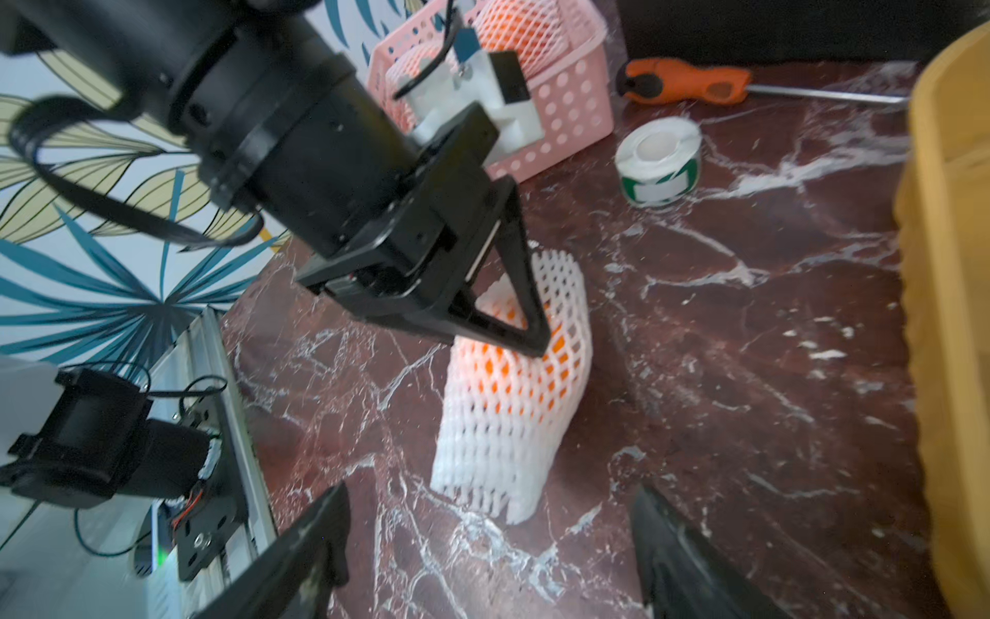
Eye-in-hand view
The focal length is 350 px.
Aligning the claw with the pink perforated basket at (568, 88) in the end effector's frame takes 6.1 cm to the right and 10.7 cm up.
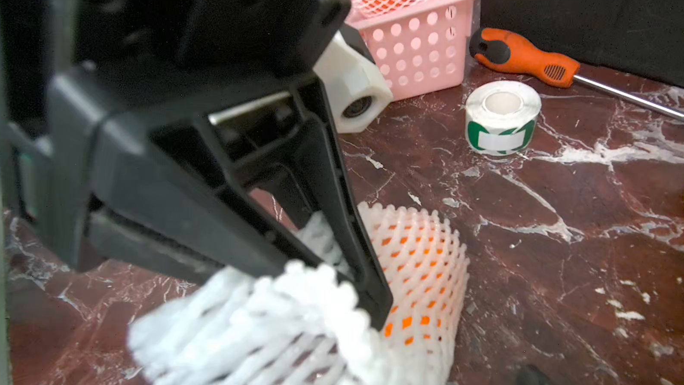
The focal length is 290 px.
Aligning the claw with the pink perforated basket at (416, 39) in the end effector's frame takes 2.9 cm to the right and 10.1 cm up.
